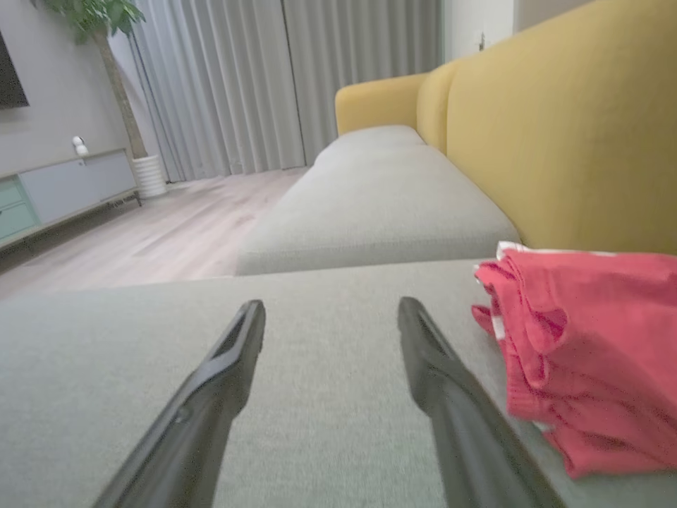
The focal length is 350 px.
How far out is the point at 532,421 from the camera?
19.1 cm

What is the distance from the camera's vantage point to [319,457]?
0.199 m

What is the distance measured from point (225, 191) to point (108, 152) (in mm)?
943

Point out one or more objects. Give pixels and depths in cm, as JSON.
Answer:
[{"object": "mustard-yellow upholstered backrest", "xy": [578, 142], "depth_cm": 51.4}, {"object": "garment", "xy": [620, 352], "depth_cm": 16.9}]

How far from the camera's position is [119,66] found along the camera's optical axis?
3295mm

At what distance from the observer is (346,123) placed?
9.531 feet

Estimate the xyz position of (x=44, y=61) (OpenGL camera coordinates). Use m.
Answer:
(-2.253, 1.482, -2.600)

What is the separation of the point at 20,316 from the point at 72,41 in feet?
11.575

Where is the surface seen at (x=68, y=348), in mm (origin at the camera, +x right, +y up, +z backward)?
(-285, -100, -344)

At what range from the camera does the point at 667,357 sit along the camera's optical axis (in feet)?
0.617

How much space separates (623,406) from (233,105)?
4154mm

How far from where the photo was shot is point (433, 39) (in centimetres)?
341.6

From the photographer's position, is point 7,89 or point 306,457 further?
point 7,89

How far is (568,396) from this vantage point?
0.181m

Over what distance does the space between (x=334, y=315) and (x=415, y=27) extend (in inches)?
149.96

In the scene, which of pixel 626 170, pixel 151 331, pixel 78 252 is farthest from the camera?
pixel 78 252

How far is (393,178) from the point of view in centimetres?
96.1

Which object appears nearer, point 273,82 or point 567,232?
point 567,232
